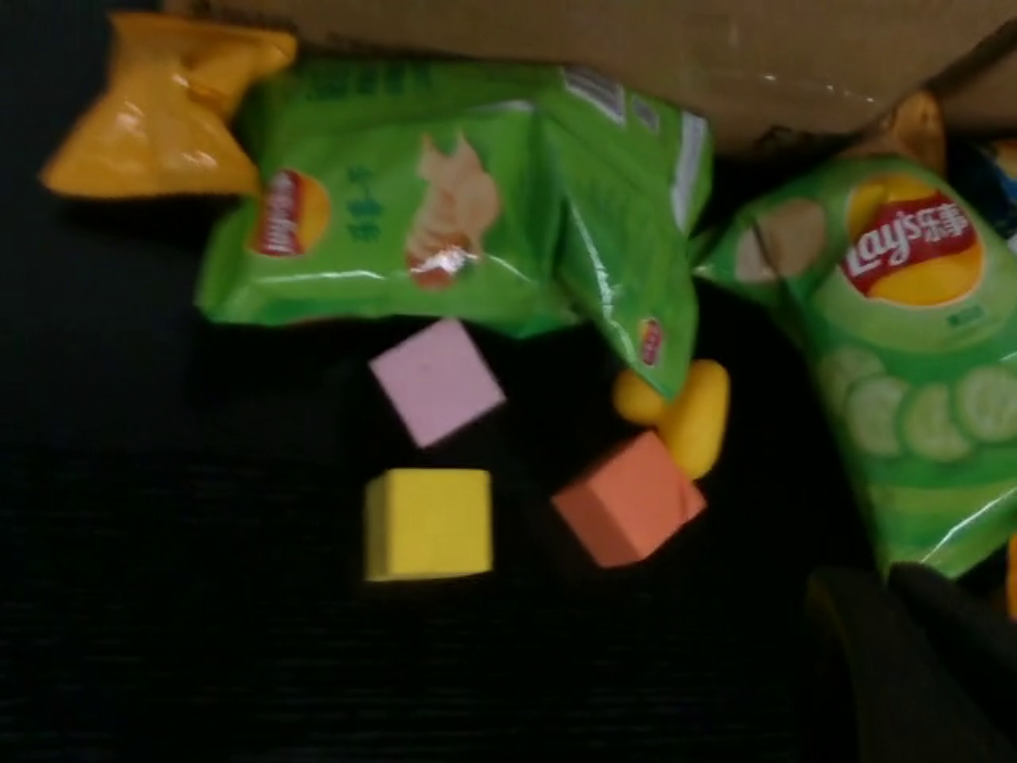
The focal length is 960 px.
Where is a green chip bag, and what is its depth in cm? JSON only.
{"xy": [517, 199], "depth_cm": 34.3}
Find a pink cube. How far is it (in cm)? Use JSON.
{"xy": [439, 385], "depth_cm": 36.4}
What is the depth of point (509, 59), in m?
0.374
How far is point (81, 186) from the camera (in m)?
0.328
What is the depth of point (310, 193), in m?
0.325
